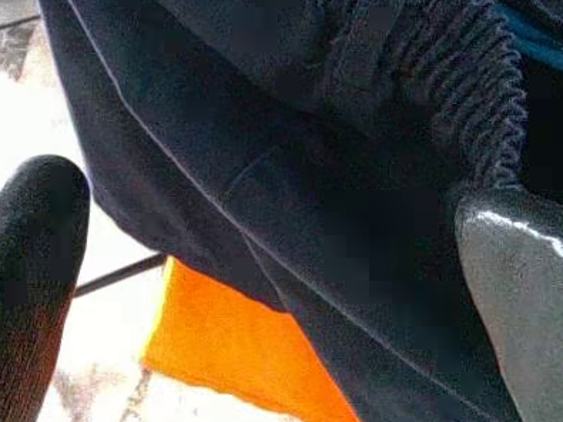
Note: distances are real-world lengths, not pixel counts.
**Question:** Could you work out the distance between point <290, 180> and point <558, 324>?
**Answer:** Straight line: 3.5 inches.

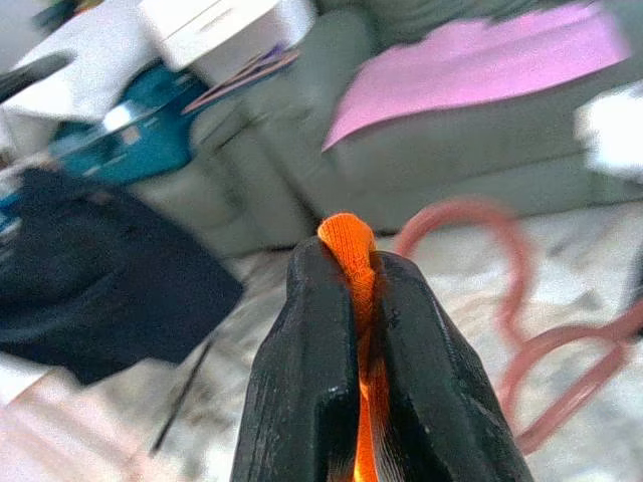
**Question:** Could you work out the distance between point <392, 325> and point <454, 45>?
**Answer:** Straight line: 42.6 inches.

